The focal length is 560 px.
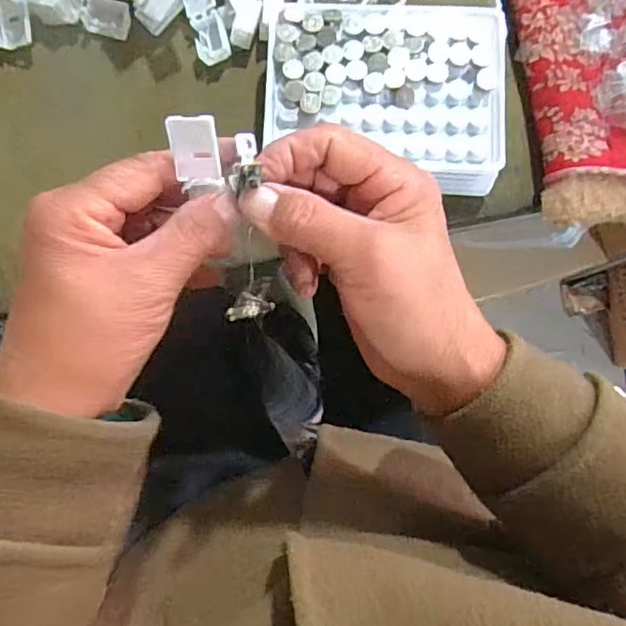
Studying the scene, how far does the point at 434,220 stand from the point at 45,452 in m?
0.174

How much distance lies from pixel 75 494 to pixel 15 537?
2.4cm

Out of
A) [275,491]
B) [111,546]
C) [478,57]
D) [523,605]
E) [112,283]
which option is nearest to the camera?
[523,605]

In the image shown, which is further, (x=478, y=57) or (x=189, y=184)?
(x=478, y=57)

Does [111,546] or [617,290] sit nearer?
[111,546]

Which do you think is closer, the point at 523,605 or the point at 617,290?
the point at 523,605

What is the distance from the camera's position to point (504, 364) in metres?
0.227

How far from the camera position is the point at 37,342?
208 mm

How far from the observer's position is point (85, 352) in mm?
208

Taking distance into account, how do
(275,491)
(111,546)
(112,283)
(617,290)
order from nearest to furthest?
(112,283), (111,546), (275,491), (617,290)

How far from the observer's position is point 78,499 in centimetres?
21.7

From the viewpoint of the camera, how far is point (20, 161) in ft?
1.093

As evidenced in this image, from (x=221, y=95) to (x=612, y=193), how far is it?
9.22 inches

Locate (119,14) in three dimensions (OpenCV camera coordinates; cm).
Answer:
(-11.6, -17.9, 33.6)

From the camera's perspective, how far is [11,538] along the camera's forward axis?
203 mm

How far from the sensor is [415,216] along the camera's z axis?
0.749 ft

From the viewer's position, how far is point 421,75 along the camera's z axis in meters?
0.302

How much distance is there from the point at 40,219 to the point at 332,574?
0.173 metres

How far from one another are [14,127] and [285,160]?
8.09 inches

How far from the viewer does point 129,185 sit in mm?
225

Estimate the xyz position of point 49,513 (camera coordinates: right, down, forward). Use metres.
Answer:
(-0.099, 0.075, 0.210)

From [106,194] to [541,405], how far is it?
0.636 feet

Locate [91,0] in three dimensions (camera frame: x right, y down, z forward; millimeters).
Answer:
(-132, -186, 332)
